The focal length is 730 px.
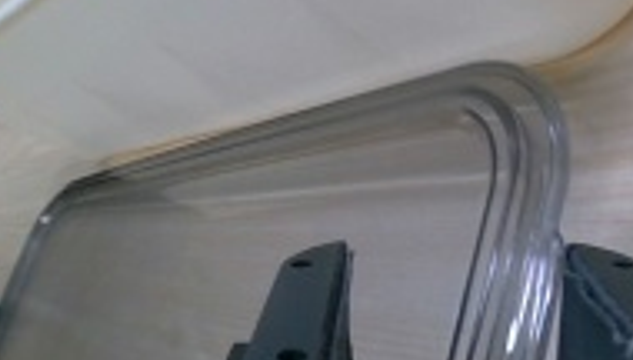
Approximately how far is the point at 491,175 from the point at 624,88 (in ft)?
0.11

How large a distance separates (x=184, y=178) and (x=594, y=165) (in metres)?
0.17

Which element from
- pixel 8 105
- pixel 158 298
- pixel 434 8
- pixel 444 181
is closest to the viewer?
pixel 434 8

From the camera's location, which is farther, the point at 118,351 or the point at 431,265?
the point at 118,351

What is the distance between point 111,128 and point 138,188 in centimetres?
3.2

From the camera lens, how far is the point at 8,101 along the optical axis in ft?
0.92

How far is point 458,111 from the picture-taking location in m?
0.17

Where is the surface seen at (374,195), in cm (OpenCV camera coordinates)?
(1.5, 0.4, 18.5)

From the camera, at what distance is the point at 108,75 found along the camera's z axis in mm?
228

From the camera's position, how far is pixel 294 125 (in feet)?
0.73

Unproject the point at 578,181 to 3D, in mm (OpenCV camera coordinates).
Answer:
(50, 0, 135)

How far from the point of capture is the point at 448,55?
0.524ft

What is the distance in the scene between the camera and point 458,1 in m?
0.14

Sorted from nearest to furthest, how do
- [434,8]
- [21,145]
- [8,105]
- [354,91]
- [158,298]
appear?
1. [434,8]
2. [354,91]
3. [158,298]
4. [8,105]
5. [21,145]

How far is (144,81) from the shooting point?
0.22 metres

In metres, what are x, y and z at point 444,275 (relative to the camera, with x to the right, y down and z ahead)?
(0.028, 0.021, 0.157)

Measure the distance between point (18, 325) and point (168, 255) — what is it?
4.52 inches

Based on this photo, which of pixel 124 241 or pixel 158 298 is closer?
pixel 158 298

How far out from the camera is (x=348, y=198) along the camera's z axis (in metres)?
0.19

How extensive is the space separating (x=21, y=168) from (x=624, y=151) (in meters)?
0.39

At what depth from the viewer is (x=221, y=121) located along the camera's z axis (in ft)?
0.77
